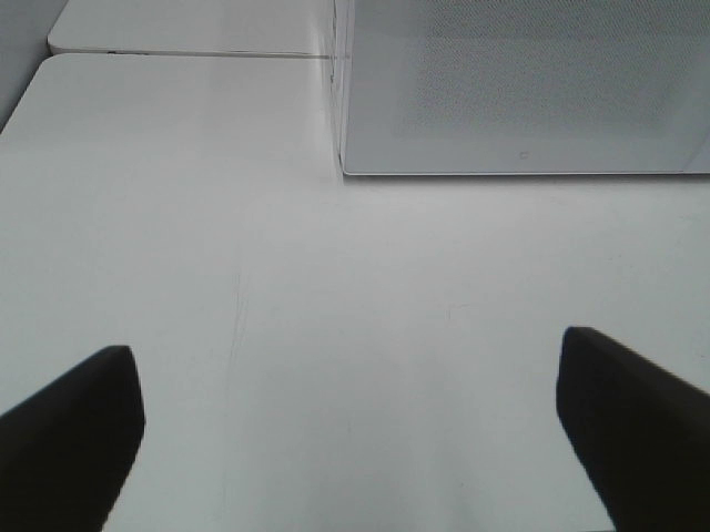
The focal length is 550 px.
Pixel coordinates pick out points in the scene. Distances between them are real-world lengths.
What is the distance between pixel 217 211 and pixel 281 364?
172mm

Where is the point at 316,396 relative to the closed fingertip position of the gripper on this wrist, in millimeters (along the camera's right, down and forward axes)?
(-25, 76, 261)

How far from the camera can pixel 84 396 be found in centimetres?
9.7

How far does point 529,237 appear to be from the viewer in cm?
49.4

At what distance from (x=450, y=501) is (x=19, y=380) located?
11.78 inches

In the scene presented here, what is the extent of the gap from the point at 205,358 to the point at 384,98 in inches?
9.94

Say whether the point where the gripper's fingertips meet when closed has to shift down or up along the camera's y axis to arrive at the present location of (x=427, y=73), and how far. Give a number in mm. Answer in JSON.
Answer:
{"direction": "up", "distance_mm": 169}

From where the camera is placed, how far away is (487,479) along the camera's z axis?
34.8 cm

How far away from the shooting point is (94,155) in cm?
54.7

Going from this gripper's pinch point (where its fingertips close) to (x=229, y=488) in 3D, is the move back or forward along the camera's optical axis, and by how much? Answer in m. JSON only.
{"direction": "forward", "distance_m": 0.217}

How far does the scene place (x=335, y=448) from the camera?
35.7 cm

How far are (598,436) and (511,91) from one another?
40.6 cm

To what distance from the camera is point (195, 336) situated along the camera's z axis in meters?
0.411

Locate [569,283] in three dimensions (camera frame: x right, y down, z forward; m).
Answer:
(0.181, 0.035, 0.460)

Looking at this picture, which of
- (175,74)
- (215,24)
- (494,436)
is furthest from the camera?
(215,24)

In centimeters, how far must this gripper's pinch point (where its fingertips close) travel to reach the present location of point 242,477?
25.9

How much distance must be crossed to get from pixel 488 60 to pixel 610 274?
0.679 feet

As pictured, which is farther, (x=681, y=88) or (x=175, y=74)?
(x=175, y=74)

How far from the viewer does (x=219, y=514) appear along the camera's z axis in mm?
327

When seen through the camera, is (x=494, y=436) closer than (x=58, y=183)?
Yes

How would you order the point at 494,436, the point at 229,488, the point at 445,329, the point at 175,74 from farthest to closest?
the point at 175,74
the point at 445,329
the point at 494,436
the point at 229,488

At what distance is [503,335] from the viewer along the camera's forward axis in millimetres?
421

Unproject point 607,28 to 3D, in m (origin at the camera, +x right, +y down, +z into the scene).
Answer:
(0.198, -0.166, 0.429)

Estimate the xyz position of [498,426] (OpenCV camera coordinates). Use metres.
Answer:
(0.098, 0.125, 0.372)

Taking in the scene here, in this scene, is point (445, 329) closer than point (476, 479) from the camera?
No

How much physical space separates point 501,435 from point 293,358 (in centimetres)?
15.3

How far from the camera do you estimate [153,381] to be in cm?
38.4
